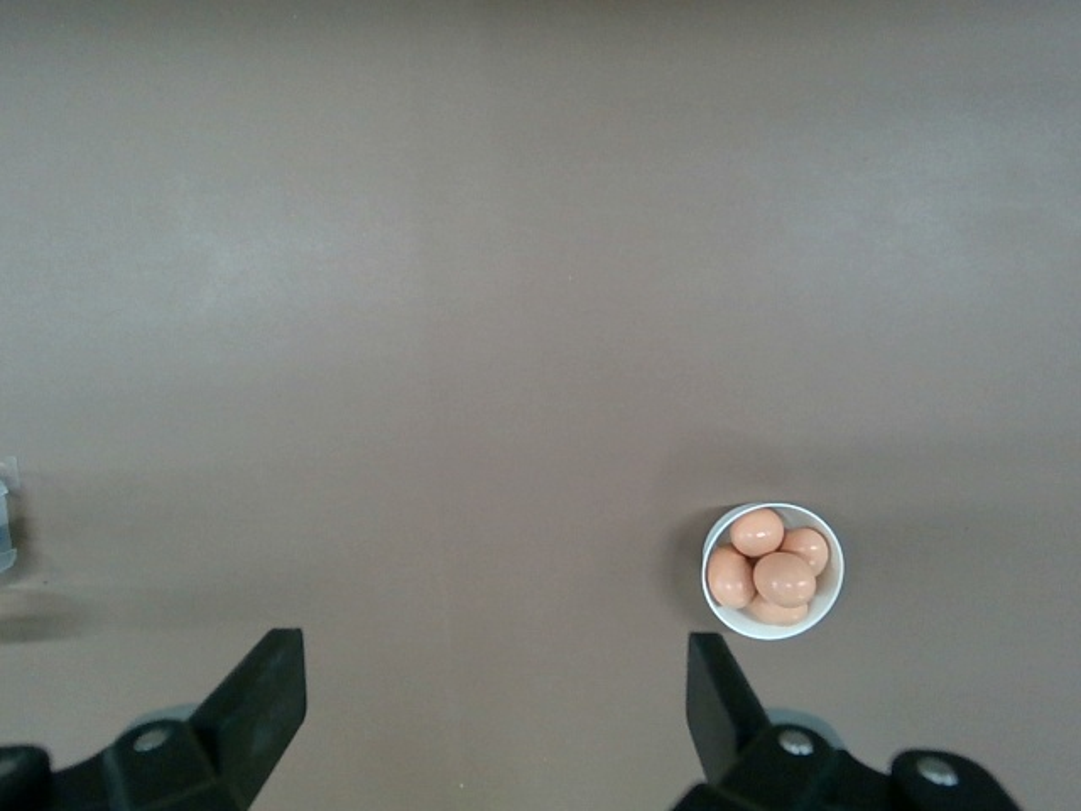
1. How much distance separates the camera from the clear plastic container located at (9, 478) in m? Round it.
0.58 m
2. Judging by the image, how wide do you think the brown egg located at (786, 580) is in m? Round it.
0.05 m
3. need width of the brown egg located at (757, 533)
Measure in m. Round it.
0.04 m
